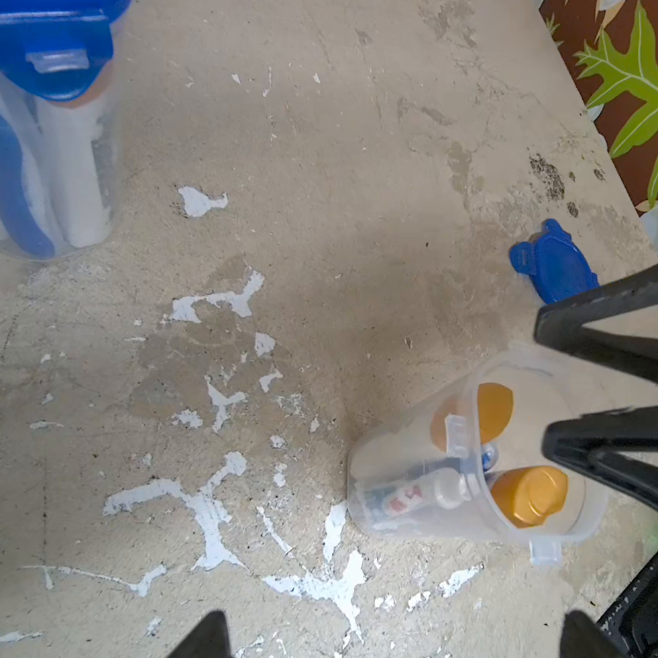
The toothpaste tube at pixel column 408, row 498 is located 128 mm from the end effector's fingertips.
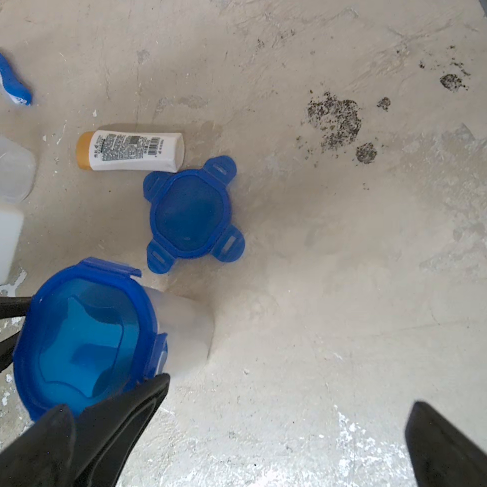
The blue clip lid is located 122 mm from the end effector's fingertips.
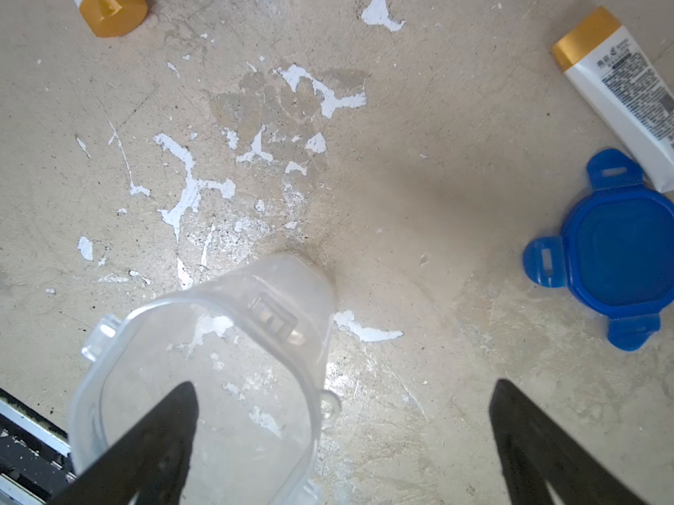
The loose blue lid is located 231 mm from the end effector's fingertips.
